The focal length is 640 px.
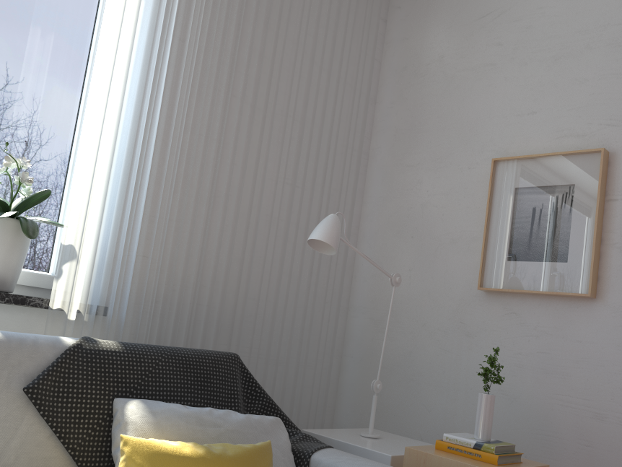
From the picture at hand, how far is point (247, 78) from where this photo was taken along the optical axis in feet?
7.94

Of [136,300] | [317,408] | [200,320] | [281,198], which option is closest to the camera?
[136,300]

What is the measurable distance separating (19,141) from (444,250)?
1652 mm

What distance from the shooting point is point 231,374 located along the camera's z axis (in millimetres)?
2025

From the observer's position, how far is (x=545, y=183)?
236 centimetres

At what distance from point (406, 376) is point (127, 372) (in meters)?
1.30

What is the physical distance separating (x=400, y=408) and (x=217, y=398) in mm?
993

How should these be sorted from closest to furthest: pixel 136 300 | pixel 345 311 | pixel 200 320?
pixel 136 300, pixel 200 320, pixel 345 311

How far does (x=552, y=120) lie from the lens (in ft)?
8.03

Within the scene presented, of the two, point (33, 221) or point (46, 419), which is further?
point (33, 221)

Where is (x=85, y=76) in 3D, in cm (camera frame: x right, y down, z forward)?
(-81, -56, 233)

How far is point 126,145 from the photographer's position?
6.88 feet

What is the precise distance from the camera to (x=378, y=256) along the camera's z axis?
2.89m

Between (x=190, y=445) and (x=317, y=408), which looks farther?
(x=317, y=408)

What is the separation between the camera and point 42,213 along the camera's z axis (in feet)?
7.24

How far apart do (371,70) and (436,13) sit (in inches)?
15.7

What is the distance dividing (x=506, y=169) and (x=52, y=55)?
1.71 meters

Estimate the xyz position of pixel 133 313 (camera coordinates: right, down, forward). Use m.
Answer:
(-0.58, 0.26, 2.08)

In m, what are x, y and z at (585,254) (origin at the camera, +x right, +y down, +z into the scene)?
(0.95, 0.07, 2.20)

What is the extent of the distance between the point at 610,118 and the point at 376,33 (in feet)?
3.72

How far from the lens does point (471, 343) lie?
2.48 meters

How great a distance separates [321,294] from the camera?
2.71 m

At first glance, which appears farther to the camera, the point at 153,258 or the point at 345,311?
the point at 345,311
